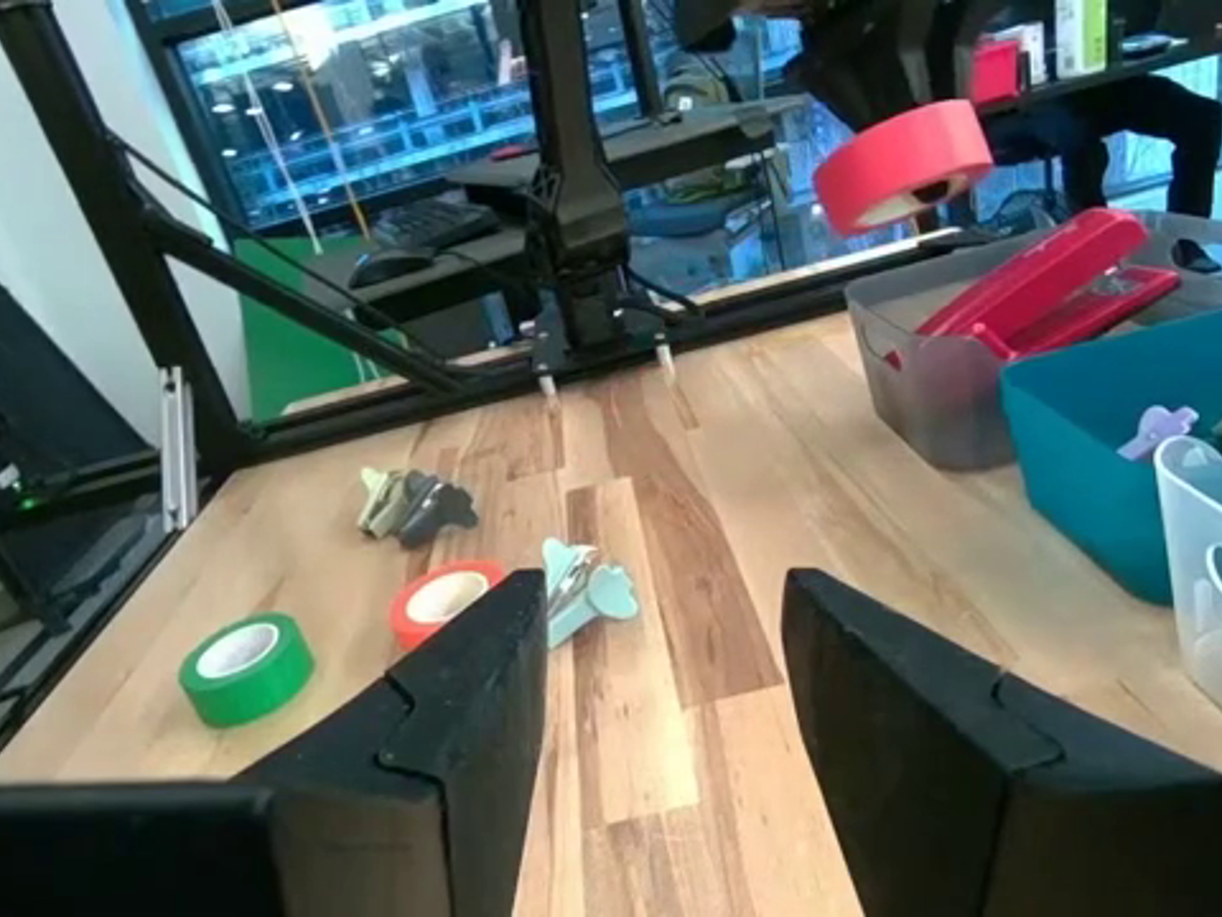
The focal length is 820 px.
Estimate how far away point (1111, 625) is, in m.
0.320
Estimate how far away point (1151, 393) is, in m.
0.399
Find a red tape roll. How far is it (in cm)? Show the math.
Position in the image: (915, 154)
Edge pixels: (883, 123), (920, 210)
Apparent size = sqrt((920 - 883)**2 + (210 - 123)**2) = 95 px
Physical size ~ 3.5 cm
Depth = focal length * physical size / apparent size = 820 * 3.5 / 95 = 30.2 cm
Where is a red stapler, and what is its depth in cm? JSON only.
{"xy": [1060, 294], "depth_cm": 47.5}
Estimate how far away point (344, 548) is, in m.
0.562
